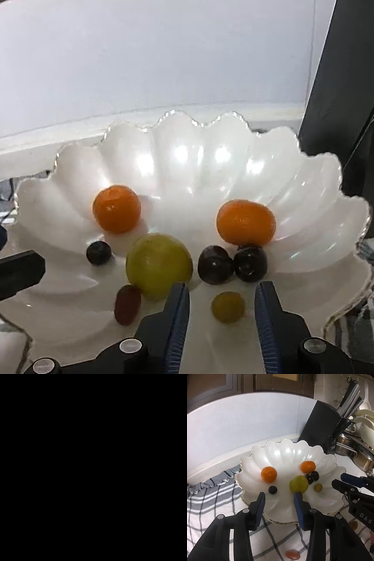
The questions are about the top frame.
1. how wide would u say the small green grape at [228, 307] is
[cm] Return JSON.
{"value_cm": 2.3}
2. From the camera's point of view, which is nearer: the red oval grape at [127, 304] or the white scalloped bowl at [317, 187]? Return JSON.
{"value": "red oval grape"}
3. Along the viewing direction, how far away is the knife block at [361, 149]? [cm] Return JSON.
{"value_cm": 21.3}
